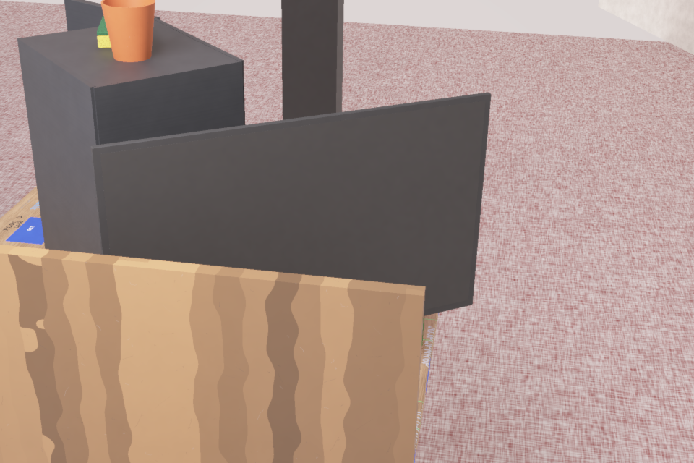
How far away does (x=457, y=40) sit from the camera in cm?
579.3

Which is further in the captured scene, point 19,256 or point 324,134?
point 324,134

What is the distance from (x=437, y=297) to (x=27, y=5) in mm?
5570

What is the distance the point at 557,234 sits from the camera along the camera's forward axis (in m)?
3.511

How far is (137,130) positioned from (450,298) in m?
0.529

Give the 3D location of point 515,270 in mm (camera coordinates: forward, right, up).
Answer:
(3263, 560, -131)

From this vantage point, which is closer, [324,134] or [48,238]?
[324,134]

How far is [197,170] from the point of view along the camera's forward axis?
4.031 ft

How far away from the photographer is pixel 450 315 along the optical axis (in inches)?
118.17

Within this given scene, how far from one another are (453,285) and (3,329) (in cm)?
66.1

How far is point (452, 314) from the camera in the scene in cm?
300.6

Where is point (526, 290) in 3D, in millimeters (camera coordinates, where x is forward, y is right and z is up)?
(3147, 577, -189)

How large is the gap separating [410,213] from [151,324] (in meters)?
0.446

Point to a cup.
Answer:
(129,28)

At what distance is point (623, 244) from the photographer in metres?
3.450

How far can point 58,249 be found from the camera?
157.7cm

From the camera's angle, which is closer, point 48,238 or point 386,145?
point 386,145

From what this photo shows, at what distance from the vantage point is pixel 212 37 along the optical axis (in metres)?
5.758
